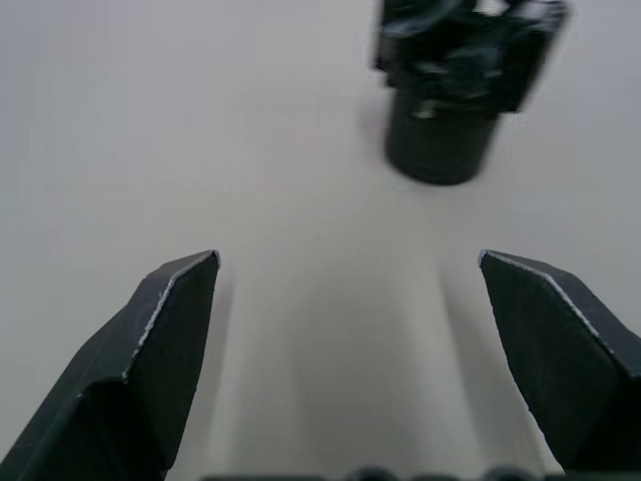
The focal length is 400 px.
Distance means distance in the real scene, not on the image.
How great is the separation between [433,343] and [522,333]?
0.04 meters

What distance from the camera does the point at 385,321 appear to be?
0.400 ft

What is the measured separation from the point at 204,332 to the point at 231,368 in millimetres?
24

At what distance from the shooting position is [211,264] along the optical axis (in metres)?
0.10

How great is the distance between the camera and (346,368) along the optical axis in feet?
0.37

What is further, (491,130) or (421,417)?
(491,130)

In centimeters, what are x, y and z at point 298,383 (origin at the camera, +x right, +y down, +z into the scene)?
(-0.6, 4.0, 10.9)

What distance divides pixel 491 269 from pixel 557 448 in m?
0.04

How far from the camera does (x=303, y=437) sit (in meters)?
0.10

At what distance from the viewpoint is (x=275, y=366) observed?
111 millimetres

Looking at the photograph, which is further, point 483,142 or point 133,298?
point 483,142

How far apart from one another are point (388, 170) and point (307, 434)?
108 mm

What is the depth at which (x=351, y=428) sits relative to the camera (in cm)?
10.3

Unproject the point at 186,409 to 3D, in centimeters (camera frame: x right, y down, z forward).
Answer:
(-2.6, 3.3, 7.6)

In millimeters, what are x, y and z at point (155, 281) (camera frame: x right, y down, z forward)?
(-31, 8, 74)

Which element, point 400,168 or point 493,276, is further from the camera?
point 400,168

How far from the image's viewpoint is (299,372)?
111 mm

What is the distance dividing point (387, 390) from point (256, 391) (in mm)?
35

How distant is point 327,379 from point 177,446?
0.05 metres

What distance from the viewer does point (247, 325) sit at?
4.66 inches

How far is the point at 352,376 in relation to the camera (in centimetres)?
11.0

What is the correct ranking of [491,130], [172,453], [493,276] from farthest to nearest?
[491,130] → [493,276] → [172,453]

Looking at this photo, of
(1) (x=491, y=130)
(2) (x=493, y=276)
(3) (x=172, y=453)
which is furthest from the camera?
(1) (x=491, y=130)
